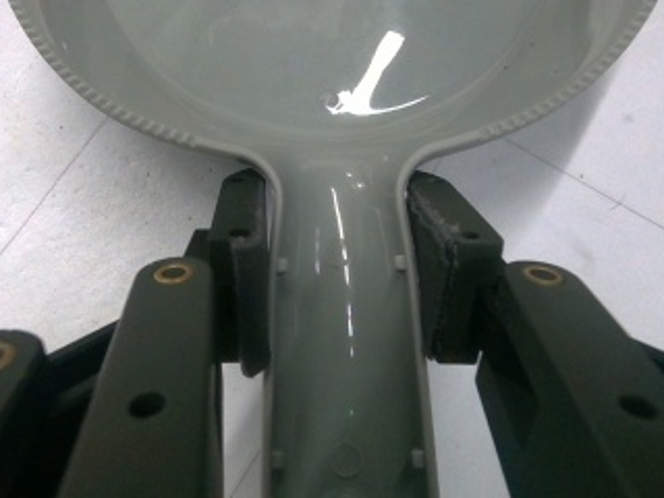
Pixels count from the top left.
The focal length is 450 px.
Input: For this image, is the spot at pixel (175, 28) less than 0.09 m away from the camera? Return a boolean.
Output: False
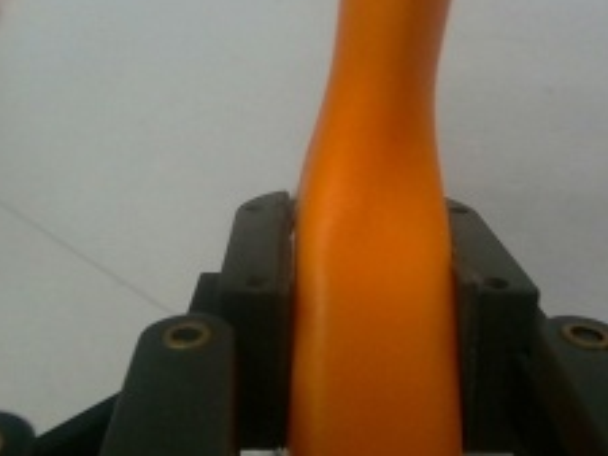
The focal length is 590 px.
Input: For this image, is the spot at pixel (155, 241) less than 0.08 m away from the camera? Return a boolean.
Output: False
